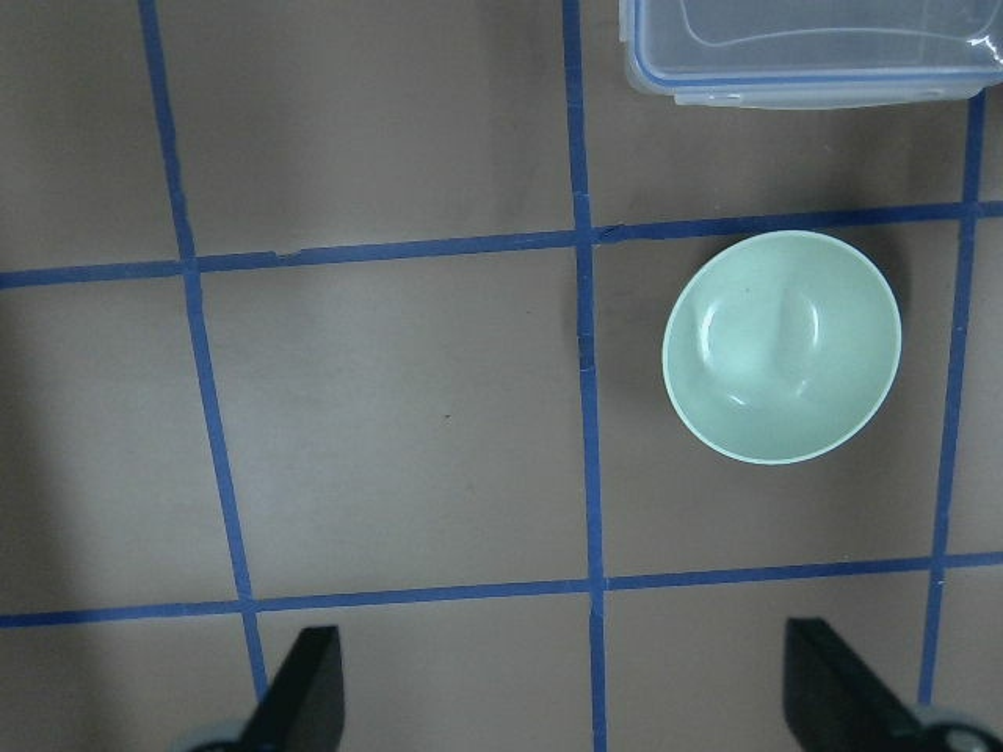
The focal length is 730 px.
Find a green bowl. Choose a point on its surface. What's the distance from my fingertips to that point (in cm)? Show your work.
Where the fingertips would meet: at (558, 638), depth ≈ 16.0 cm
Green bowl: at (781, 345), depth ≈ 46.2 cm
Ahead = object depth - fingertip depth = 46.2 - 16.0 = 30.2 cm
Right of the fingertips ≈ 16.3 cm
Down from the fingertips ≈ -7.7 cm
Distance = √(ahead² + right² + down²) = √(30.2² + 16.3² + (-7.7)²) = 35.2 cm
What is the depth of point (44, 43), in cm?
42.1
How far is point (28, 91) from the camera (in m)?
0.427
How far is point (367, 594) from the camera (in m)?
0.511
